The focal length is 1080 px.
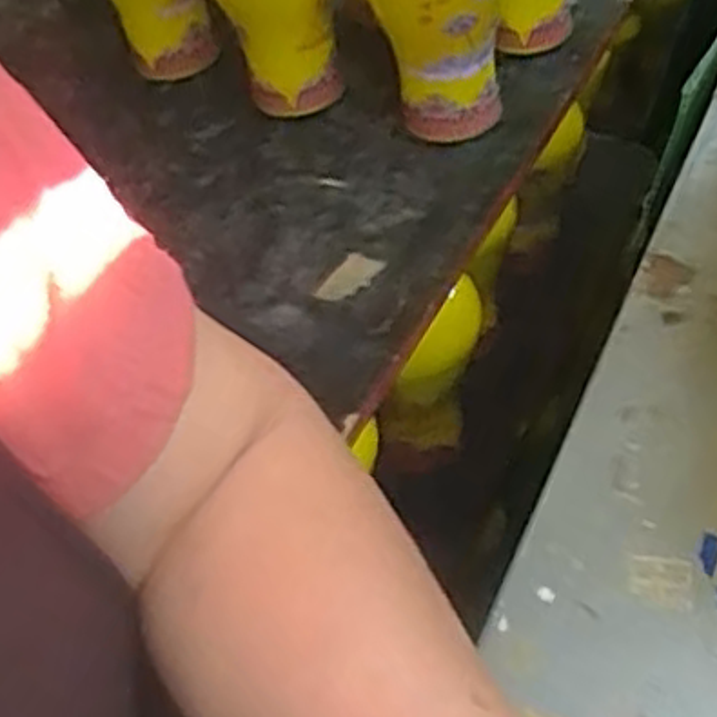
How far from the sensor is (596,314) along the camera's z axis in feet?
2.980

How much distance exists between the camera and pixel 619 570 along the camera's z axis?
0.419 m

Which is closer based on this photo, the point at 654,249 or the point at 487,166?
the point at 654,249

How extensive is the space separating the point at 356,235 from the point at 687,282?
9.25 inches

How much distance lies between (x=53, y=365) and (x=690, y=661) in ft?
0.820

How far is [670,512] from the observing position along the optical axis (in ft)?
1.419

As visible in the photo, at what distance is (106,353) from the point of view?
29.3 cm

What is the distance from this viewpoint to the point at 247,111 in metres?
0.804

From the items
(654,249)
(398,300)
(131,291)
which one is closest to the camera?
(131,291)

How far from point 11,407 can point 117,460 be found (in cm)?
3.6

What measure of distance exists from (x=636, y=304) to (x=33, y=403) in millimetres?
320

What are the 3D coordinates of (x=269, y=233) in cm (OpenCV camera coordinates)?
(-5.8, -8.2, 70.2)

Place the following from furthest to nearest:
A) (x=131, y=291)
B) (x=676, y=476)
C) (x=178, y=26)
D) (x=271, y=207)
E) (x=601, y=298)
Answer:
(x=601, y=298) > (x=178, y=26) > (x=271, y=207) > (x=676, y=476) > (x=131, y=291)

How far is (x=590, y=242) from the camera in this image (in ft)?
3.086

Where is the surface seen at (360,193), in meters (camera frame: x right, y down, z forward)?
(0.001, -0.110, 0.713)

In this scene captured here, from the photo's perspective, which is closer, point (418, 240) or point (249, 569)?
point (249, 569)

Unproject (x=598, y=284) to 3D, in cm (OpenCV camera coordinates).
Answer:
(20.7, -6.4, 91.9)

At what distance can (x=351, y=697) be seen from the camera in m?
0.281

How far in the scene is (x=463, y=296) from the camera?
0.748 metres

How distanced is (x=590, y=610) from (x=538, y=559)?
1.16 inches

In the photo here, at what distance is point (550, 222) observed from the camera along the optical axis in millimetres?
920

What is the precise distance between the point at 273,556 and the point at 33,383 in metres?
0.082

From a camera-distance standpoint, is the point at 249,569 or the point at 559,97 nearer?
the point at 249,569
